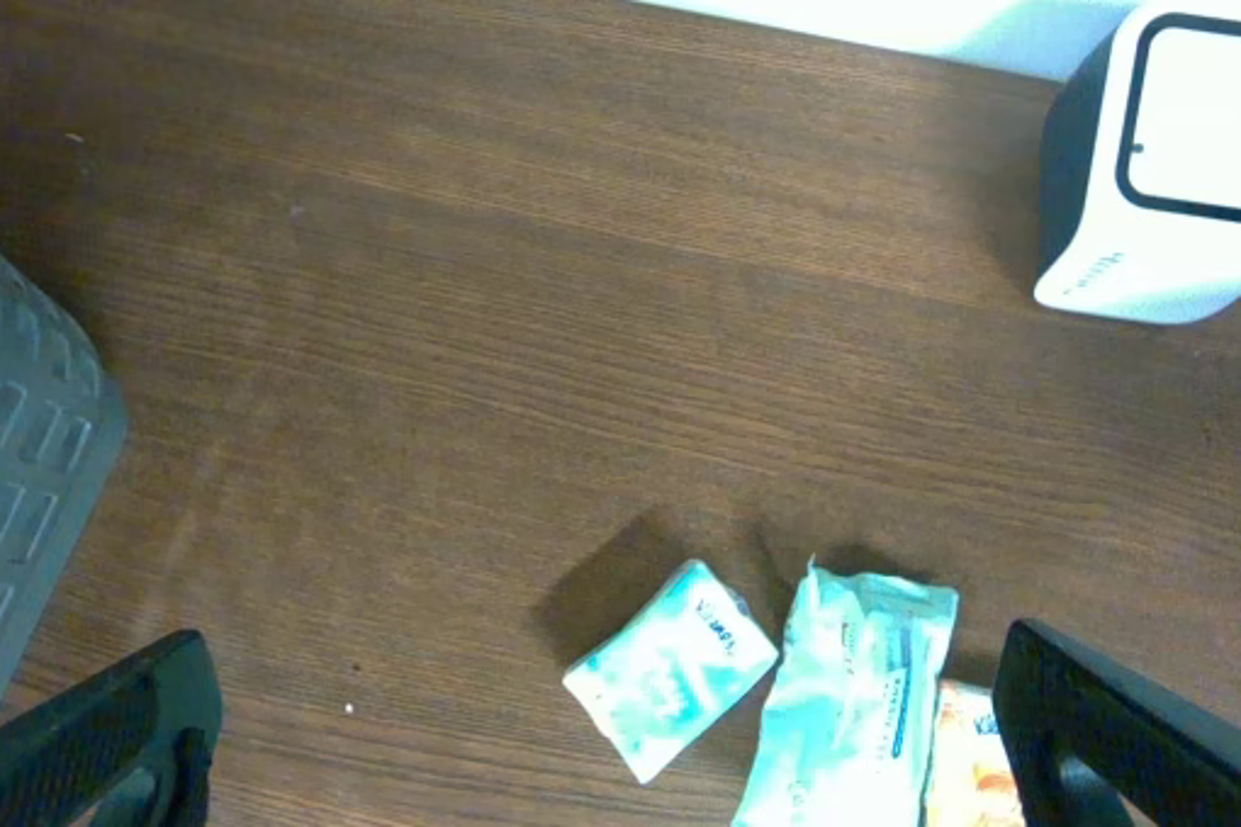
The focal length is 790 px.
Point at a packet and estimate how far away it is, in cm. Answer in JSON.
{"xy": [663, 679], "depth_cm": 31.6}
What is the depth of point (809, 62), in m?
0.445
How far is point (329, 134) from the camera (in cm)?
41.9
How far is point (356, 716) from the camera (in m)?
0.335
